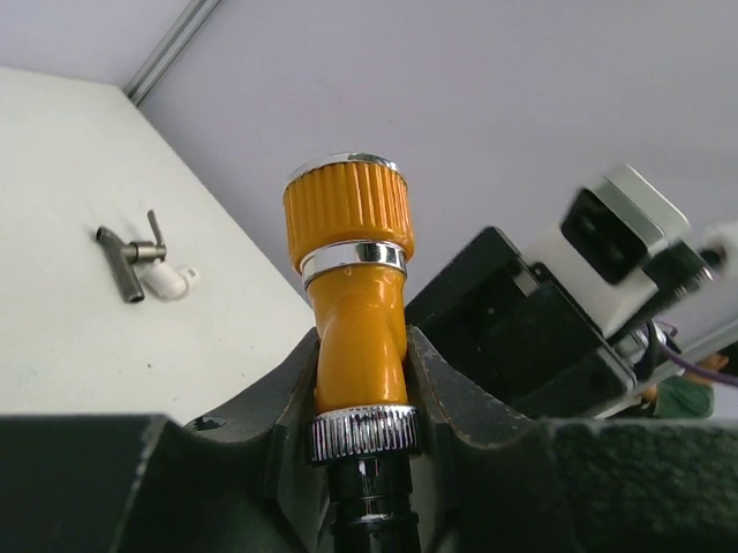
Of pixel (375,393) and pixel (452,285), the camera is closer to pixel (375,393).
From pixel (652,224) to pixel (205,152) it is 0.843m.
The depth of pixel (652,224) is 0.184m.
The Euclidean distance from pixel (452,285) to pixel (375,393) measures 0.137m.
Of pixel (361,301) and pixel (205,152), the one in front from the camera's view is pixel (361,301).
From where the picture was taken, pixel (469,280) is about 0.226m away.
